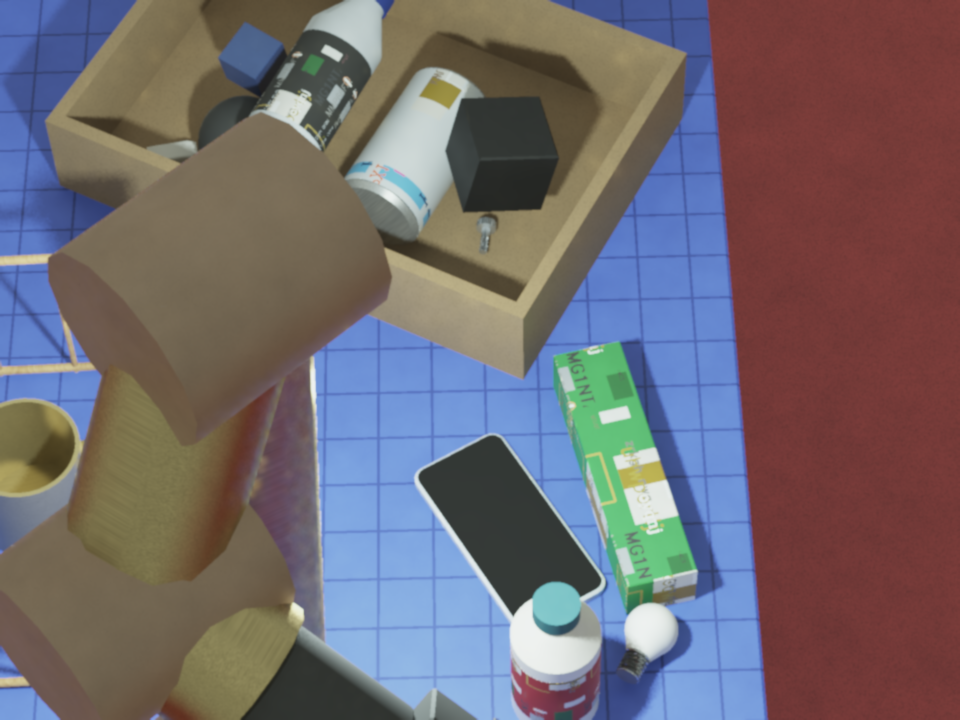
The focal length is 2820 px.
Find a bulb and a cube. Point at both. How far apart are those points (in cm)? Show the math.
Bulb: at (646, 639), depth ≈ 181.5 cm
Cube: at (501, 154), depth ≈ 193.5 cm
Offset across the image ≈ 33.3 cm
Depth offset = 193.5 - 181.5 = 12.0 cm
Distance = √(offset across the image² + depth offset²) = √(33.3² + 12.0²) = 35.4 cm
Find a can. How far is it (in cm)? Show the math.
Location: (411, 155)
Edge pixels: (378, 129), (452, 178)
Size in pixels = √((452 - 378)² + (178 - 129)²) = 89 px
Physical size ≈ 6.3 cm
Depth = focal length · physical size / size in pixels = 2820 · 6.3 / 89 = 199.6 cm
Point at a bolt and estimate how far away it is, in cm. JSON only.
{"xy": [485, 230], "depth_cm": 201.9}
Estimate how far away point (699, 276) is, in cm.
201.0
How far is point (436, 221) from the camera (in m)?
2.037
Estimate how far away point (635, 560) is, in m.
1.836
